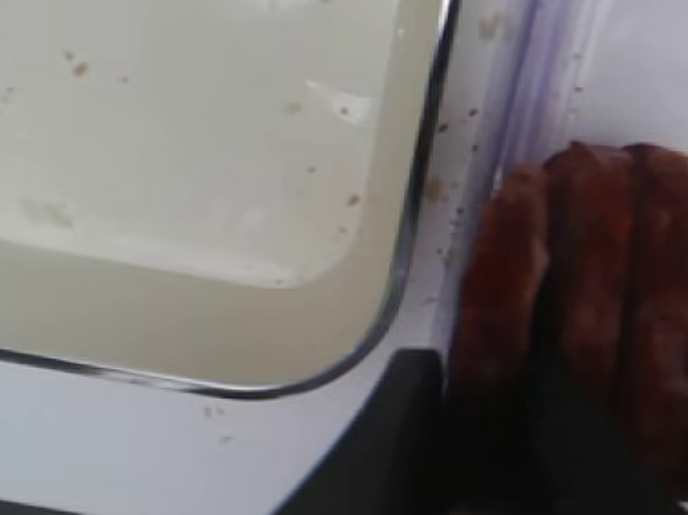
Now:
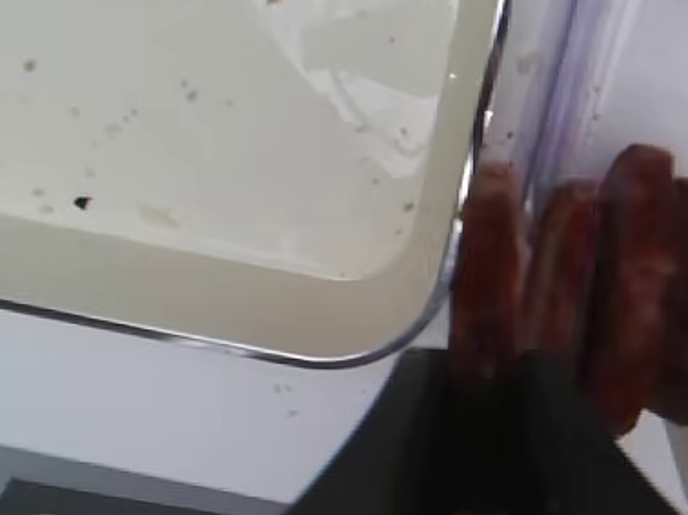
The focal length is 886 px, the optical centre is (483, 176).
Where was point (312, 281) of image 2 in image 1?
[241, 289]
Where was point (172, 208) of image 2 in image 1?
[67, 205]
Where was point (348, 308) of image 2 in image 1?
[284, 322]
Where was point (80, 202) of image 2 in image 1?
out of view
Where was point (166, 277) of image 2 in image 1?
[62, 289]
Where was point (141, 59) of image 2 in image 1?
[16, 25]
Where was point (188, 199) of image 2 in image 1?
[86, 194]
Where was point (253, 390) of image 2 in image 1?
[179, 414]
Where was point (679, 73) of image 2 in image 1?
[678, 37]
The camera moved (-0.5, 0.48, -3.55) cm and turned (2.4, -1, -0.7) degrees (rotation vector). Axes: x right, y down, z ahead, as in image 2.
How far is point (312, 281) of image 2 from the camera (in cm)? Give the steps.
Match in image 1: (241, 289)
Lens distortion: small
With the camera's turn undone = (241, 289) rotated by (-2.4, 1, 0.7) degrees = (255, 323)
Parallax in x = 255 − 312 = -57 px
Pixels from centre = 255 − 483 = -228 px
Depth = (focal length × move right − pixels from centre × move ahead) / parallax = (886 × (-0.5) − (-228) × (-3.55)) / (-57) = (-443 − 809.4) / (-57) = -1252.4 / (-57) = 22.0 cm
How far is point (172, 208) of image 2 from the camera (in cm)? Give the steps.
Match in image 1: (67, 205)
Lens distortion: small
With the camera's turn undone = (67, 205) rotated by (-2.4, 1, 0.7) degrees = (84, 237)
Parallax in x = 84 − 172 = -88 px
Pixels from centre = 84 − 483 = -399 px
Depth = (focal length × move right − pixels from centre × move ahead) / parallax = (886 × (-0.5) − (-399) × (-3.55)) / (-88) = (-443 − 1416.45) / (-88) = -1859.45 / (-88) = 21.1 cm
